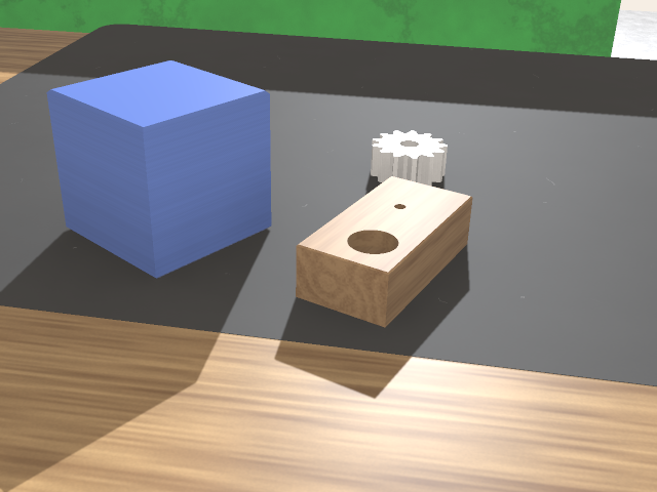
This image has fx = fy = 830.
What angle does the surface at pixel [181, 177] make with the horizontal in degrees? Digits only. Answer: 90
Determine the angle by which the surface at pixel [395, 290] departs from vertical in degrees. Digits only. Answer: 0
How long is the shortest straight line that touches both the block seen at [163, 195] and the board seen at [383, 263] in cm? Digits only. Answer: 3.4
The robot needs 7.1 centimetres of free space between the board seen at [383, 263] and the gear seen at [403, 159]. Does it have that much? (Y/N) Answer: N.
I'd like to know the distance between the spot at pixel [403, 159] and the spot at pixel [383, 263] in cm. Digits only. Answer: 10.4
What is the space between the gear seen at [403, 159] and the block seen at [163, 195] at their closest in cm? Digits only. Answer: 6.3
